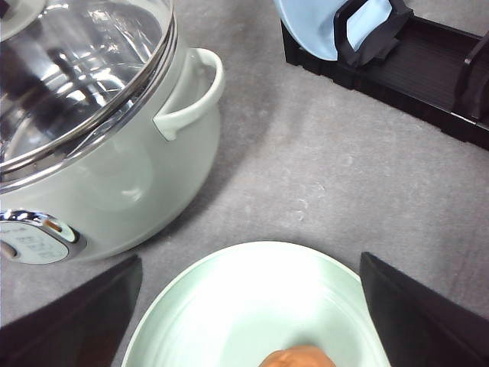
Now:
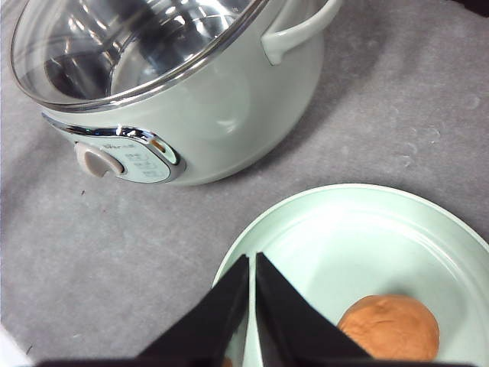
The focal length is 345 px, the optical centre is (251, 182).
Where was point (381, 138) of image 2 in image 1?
[278, 196]
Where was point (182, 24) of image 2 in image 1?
[83, 97]
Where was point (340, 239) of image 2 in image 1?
[249, 297]
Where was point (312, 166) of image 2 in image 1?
[219, 227]
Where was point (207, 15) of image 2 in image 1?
[107, 89]
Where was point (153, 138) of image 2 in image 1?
[47, 218]
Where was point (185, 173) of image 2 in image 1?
[85, 249]
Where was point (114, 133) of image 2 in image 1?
[2, 218]
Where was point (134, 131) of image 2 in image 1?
[26, 214]
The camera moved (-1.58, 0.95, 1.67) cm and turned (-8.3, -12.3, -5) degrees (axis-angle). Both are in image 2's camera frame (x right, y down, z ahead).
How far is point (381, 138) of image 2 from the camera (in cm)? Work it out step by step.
In image 1: (278, 196)
Lens distortion: small
Without the rotation = (278, 196) rotated by (8.3, 12.3, 5) degrees = (356, 151)
Parallax in x = 356 − 381 = -25 px
Pixels from centre = 356 − 251 = 105 px
Depth = (focal length × move right − pixels from centre × move ahead) / parallax = (345 × (-1.58) − 105 × 1.67) / (-25) = (-545.1 − 175.35) / (-25) = -720.45 / (-25) = 28.8 cm
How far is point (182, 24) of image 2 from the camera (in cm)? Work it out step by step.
In image 1: (83, 97)
Lens distortion: small
Without the rotation = (83, 97) rotated by (8.3, 12.3, 5) degrees = (171, 39)
Parallax in y = 39 − 24 = 15 px
Pixels from centre = 39 − 182 = -143 px
Depth = (focal length × move down − pixels from centre × move ahead) / parallax = (345 × 0.95 − (-143) × 1.67) / 15 = (327.75 − (-238.81)) / 15 = 566.56 / 15 = 37.8 cm
